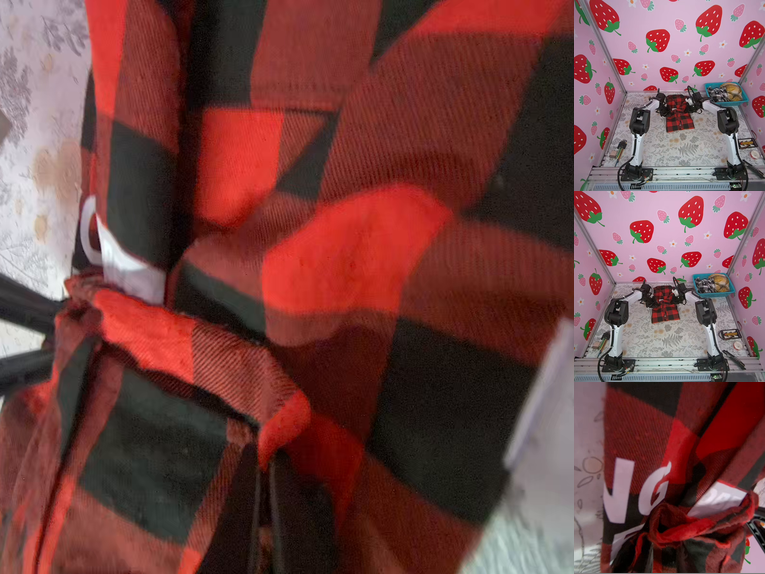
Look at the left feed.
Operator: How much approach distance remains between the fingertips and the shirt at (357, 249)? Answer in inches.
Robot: 0.6 inches
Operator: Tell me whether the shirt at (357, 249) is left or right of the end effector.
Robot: Right
